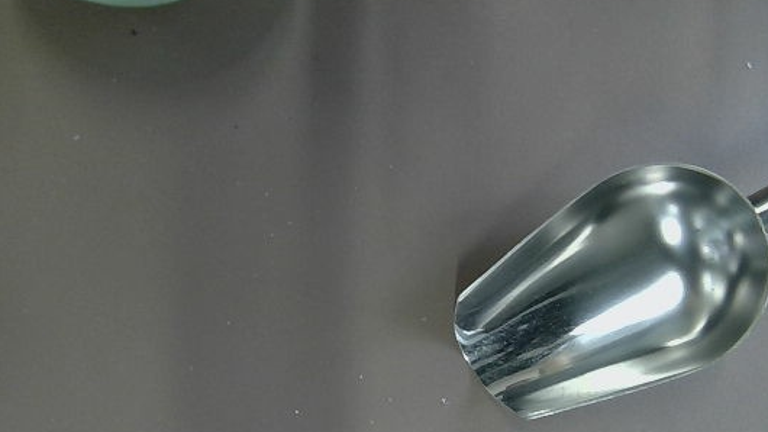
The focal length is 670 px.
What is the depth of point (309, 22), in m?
0.32
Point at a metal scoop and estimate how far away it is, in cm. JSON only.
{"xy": [619, 293], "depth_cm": 31.8}
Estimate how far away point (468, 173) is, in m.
0.33
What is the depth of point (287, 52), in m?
0.33
